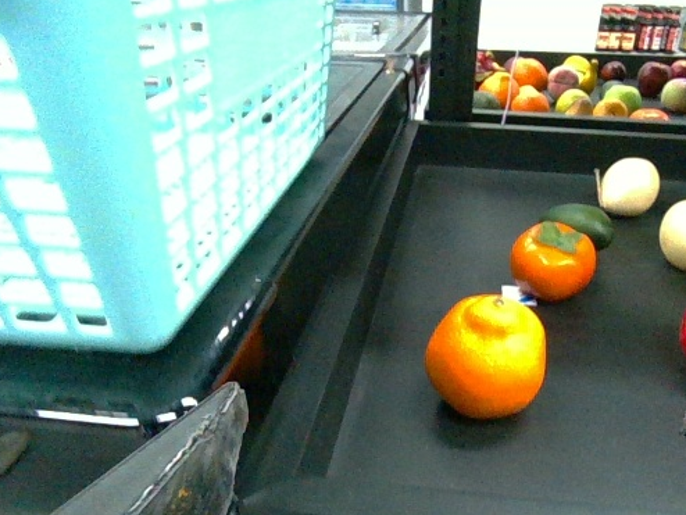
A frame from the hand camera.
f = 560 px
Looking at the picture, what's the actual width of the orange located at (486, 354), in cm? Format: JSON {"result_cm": 9.5}
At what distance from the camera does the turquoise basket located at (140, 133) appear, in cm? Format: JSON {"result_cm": 19.1}
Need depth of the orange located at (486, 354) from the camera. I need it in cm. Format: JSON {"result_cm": 41.8}
